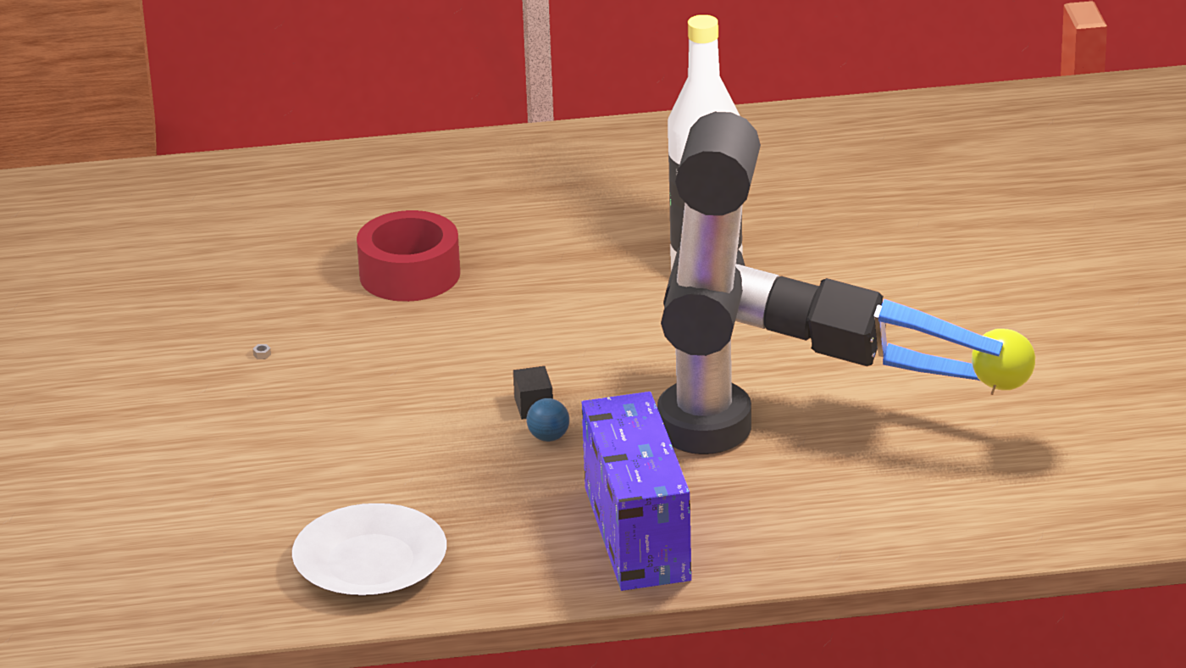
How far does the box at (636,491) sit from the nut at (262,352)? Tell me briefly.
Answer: approx 0.56 metres
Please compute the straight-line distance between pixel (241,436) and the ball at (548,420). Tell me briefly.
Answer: Somewhere around 0.31 metres.
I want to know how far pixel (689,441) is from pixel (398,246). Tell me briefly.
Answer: 0.49 metres or so.
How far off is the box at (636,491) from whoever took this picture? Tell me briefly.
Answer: Close to 3.31 metres.
